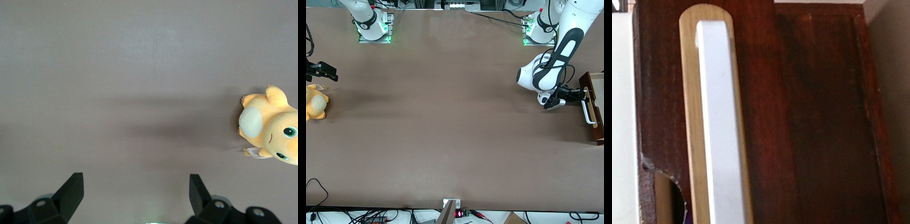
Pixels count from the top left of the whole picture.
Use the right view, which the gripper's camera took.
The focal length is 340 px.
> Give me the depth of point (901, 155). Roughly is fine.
0.26 m
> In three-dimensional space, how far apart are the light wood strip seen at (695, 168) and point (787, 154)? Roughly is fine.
0.05 m
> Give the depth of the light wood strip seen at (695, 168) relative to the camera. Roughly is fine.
0.16 m
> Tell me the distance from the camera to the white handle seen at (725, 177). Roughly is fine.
0.14 m
